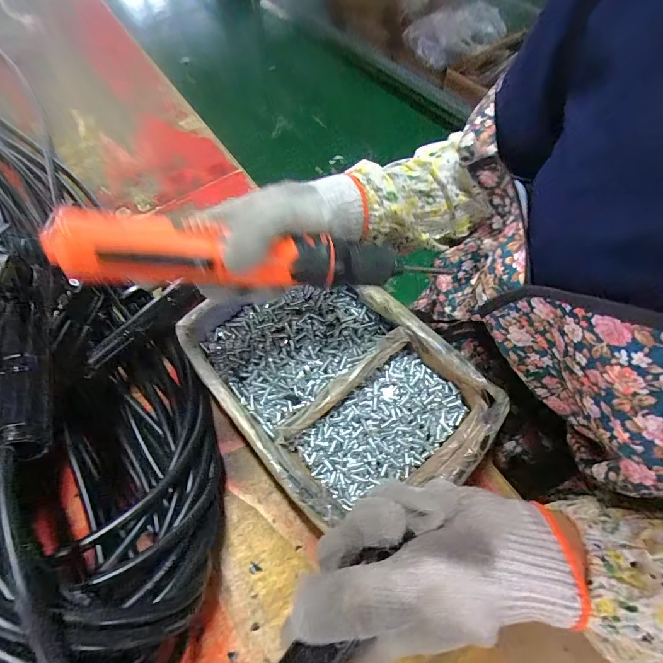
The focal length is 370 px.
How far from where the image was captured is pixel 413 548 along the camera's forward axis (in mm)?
195

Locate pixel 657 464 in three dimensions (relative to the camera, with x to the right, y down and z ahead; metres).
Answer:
(0.157, 0.064, 0.178)

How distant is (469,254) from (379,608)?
0.269 m

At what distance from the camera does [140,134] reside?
54.5 centimetres

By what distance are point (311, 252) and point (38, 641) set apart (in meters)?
0.251

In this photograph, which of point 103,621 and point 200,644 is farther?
point 200,644

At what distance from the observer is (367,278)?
0.949 feet

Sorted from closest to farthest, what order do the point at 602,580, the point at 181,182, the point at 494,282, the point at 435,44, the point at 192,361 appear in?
the point at 602,580 < the point at 494,282 < the point at 192,361 < the point at 181,182 < the point at 435,44

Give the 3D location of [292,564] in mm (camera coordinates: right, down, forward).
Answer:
(-31, 186, 294)

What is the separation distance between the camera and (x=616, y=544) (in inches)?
7.63

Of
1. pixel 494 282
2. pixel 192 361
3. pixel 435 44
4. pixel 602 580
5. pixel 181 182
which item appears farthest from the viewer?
pixel 435 44

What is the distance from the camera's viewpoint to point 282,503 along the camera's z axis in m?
0.316

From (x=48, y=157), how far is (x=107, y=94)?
7.25 inches

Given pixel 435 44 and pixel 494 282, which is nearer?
pixel 494 282

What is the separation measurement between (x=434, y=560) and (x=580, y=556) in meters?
0.077

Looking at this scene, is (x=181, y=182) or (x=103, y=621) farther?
(x=181, y=182)

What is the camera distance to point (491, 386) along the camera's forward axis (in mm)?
291

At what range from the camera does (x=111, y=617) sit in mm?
193

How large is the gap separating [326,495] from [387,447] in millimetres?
67

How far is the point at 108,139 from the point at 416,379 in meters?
0.557

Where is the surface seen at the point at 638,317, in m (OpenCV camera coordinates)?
(0.134, -0.006, 0.162)

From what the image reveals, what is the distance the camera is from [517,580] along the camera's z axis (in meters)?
0.181

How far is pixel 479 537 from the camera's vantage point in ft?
0.636
